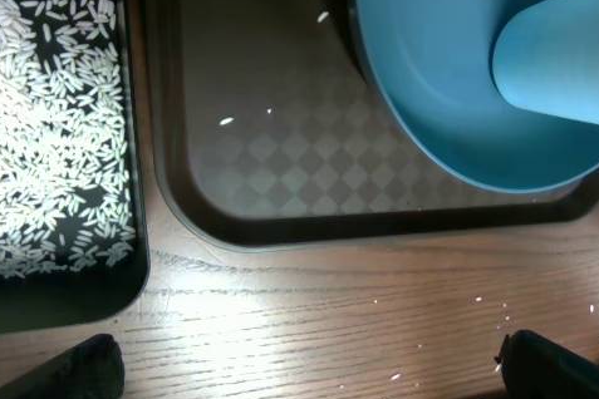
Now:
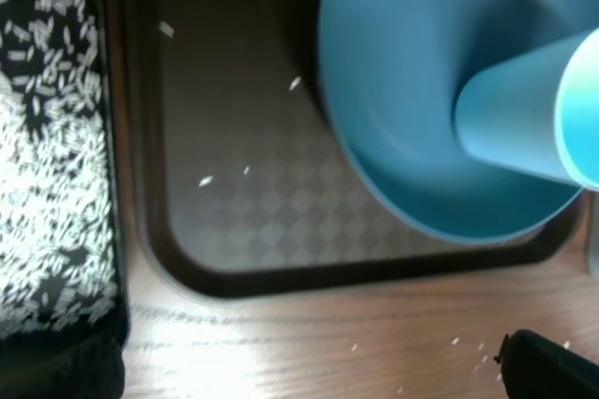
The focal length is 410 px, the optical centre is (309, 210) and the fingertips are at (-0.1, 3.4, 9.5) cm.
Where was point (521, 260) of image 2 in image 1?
[553, 218]
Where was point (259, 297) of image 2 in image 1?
[279, 246]
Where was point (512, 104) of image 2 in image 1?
[564, 41]
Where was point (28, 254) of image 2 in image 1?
[43, 192]
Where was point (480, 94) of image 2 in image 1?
[522, 33]
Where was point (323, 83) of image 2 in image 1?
[356, 18]
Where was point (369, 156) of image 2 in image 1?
[402, 99]
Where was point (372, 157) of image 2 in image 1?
[404, 100]
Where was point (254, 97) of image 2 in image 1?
[279, 32]
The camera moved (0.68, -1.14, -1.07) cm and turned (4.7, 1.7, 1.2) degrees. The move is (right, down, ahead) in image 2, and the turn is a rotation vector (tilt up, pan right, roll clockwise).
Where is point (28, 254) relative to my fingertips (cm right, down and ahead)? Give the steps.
Match in image 1: (43, 192)
Lens distortion: small
Without the rotation = (43, 192) rotated by (-4.7, -1.7, -1.2) degrees = (25, 231)
Disparity in y = 231 - 254 = -23 px
Pixels from centre = 231 - 210 = 21 px
Depth = (focal length * move down - pixels from centre * move ahead) / disparity = (410 * (-1.14) - 21 * (-1.07)) / (-23) = (-467.4 - (-22.47)) / (-23) = -444.93 / (-23) = 19.3 cm
Right of the camera ~ -13.4 cm
Down from the camera ~ 2.1 cm
Offset = (right, down, depth) - fingertips = (-13.4, 2.1, 19.3) - (-0.1, 3.4, 9.5) = (-13.3, -1.3, 9.8) cm
Between the fingers? no
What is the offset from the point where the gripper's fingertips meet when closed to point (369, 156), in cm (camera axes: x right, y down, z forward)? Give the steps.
Match in image 1: (402, 99)
Lens distortion: small
Without the rotation = (402, 99) rotated by (-4.7, -1.7, -1.2) degrees = (386, 133)
Disparity in y = 133 - 156 = -23 px
Pixels from centre = 133 - 210 = -77 px
Depth = (focal length * move down - pixels from centre * move ahead) / disparity = (410 * (-1.14) - (-77) * (-1.07)) / (-23) = (-467.4 - 82.39) / (-23) = -549.79 / (-23) = 23.9 cm
Right of the camera = (x - centre x) * depth / focal length = (369 - 309) * 23.9 / 410 = 3.5 cm
Down from the camera = (y - centre y) * depth / focal length = (156 - 210) * 23.9 / 410 = -3.1 cm
Offset = (right, down, depth) - fingertips = (3.5, -3.1, 23.9) - (-0.1, 3.4, 9.5) = (3.6, -6.5, 14.4) cm
Between the fingers? no
